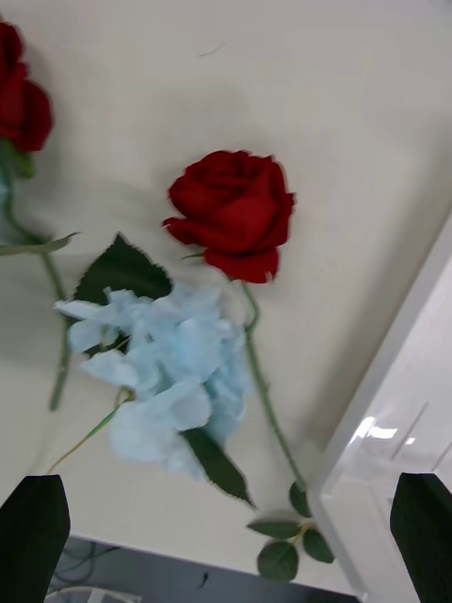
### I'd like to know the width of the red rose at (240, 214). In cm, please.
7.6 centimetres

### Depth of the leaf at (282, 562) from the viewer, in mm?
415 millimetres

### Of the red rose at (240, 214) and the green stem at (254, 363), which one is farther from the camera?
The green stem

